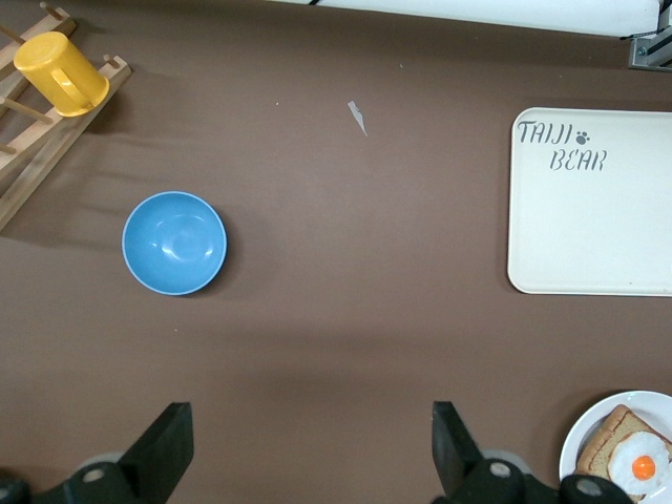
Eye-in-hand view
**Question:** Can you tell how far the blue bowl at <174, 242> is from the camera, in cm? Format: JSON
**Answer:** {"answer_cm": 55.7}

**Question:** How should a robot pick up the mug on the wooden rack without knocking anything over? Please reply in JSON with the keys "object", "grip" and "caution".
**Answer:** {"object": "mug", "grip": "hold it by the handle or around the body", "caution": "ease it clear of the wooden pegs slowly so the rack does not tip or shift"}

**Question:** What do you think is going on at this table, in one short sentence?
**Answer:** A robot seems to be getting ready to arrange or tidy tableware and food on a table.

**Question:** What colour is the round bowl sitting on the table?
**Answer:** Bright blue

